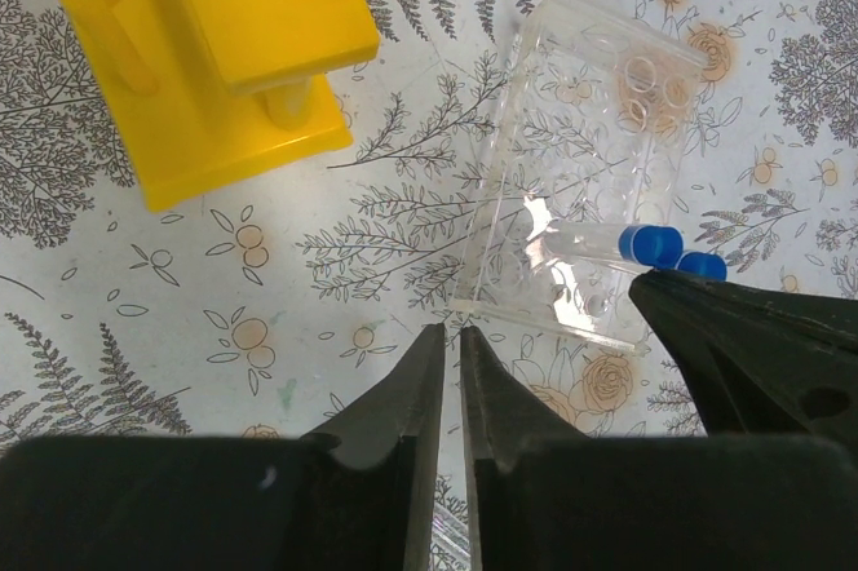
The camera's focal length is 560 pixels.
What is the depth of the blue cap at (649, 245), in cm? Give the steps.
Physical span ≈ 1.8 cm
Endpoints: (619, 244), (682, 248)
Apparent span = √((682 - 619)² + (248 - 244)²) = 63 px
Depth = focal length × physical span / apparent span = 560 × 1.8 / 63 = 16.0 cm
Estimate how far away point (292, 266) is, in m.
0.215
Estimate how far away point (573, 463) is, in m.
0.039
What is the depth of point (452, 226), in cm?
23.6
